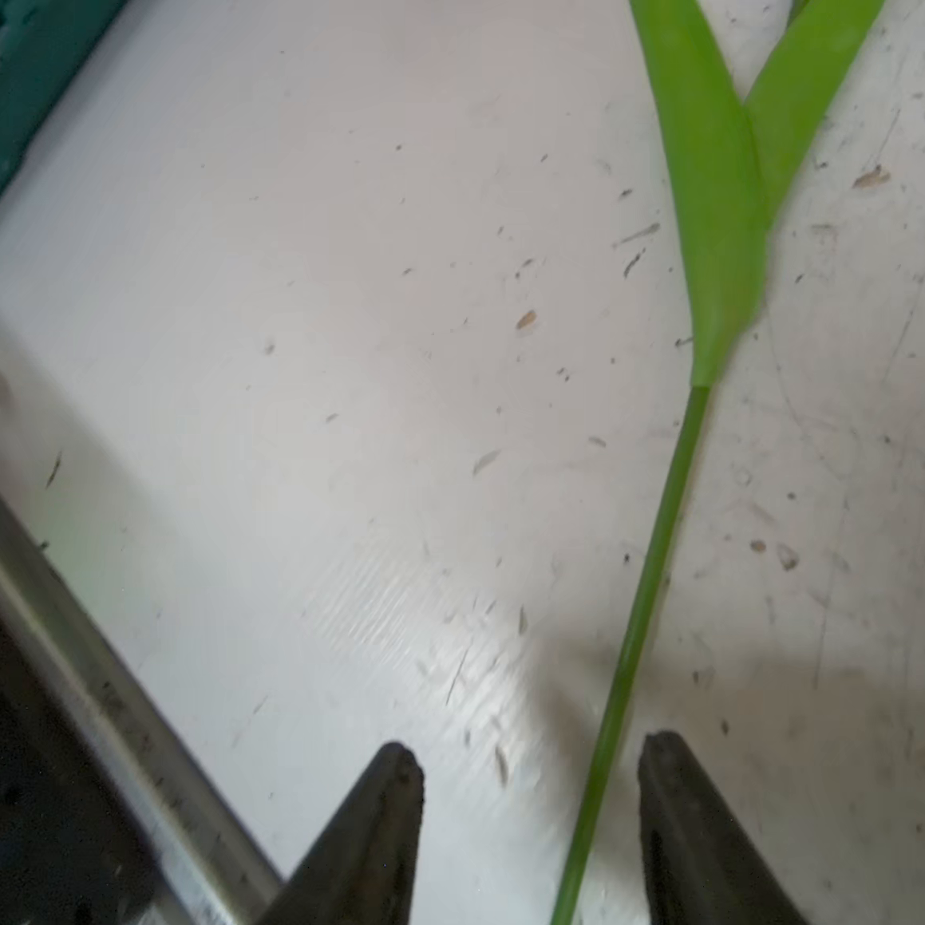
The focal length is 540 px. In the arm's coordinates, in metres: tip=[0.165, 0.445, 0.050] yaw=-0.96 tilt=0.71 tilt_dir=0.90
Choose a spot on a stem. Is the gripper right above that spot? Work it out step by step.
Stem: pixel (606, 749)
Where the gripper would land: (561, 722)
Error right in the picture ≈ 0.010 m
Error up in the picture ≈ -0.005 m
Picture right, in the arm's axes = (cos(yaw), sin(yaw)) = (cos(-0.96), sin(-0.96)) = (0.574, -0.819)
Picture up, in the arm's axes = (-sin(yaw), cos(yaw)) = (0.819, 0.574)
Move = error right × picture right + error up × picture up = 0.010 × (0.574, -0.819) + (-0.005) × (0.819, 0.574) = (0.002, -0.011) m
Goal = tip + move = (0.165, 0.445) + (0.002, -0.011) = (0.167, 0.434) m
Length of the move = √(0.002² + (-0.011)²) = 0.011 m
Lined up (within 0.02 m)? 0.011 < 0.02, so yes
